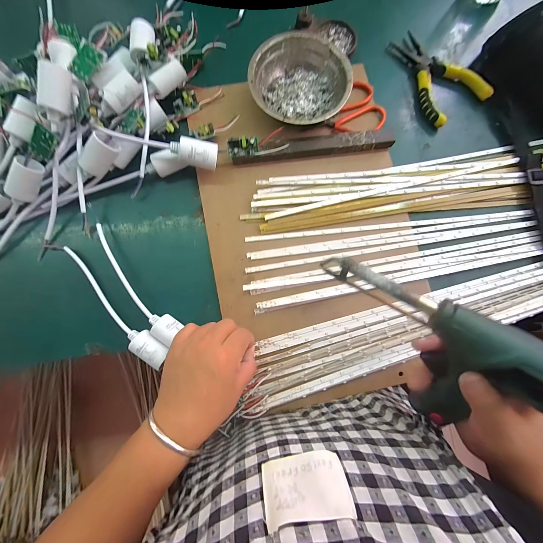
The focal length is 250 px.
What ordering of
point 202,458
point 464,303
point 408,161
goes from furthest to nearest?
1. point 408,161
2. point 464,303
3. point 202,458

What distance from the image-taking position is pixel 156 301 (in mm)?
296

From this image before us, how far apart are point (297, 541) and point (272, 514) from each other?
1.8cm

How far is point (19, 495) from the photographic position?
2.740ft

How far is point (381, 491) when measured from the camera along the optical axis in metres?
0.167

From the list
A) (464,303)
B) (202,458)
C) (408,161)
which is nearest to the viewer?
(202,458)

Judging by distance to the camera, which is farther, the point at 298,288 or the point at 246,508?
the point at 298,288

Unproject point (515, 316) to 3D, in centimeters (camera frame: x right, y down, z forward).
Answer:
(30.1, 5.5, 30.3)

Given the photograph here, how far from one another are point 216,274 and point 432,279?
27.4 centimetres

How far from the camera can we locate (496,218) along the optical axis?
324 millimetres

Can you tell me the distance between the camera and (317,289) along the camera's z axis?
305 mm

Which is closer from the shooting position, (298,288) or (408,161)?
(298,288)

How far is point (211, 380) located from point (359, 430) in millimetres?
139

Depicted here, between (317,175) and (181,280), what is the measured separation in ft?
0.727

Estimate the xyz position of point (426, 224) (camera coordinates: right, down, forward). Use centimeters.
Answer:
(20.4, -6.2, 32.4)

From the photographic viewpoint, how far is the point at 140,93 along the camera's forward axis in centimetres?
30.0

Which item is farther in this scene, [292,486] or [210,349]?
[210,349]

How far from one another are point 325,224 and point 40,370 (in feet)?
3.609

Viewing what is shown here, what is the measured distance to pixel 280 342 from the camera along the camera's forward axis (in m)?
0.297

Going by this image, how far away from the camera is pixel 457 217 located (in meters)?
0.327

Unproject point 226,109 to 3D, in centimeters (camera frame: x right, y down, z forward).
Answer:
(-6.1, -22.0, 33.5)

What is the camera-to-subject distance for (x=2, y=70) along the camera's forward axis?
0.942 feet

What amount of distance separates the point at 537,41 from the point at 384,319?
39.4cm
